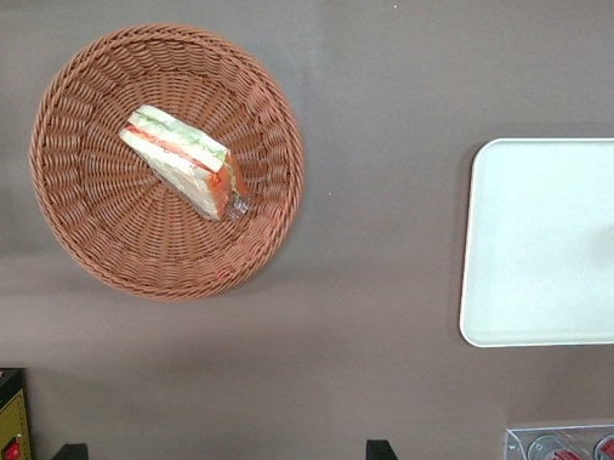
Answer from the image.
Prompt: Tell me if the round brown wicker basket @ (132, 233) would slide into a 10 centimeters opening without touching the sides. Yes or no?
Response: No

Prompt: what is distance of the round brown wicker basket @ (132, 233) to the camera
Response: Approx. 56.7 centimeters

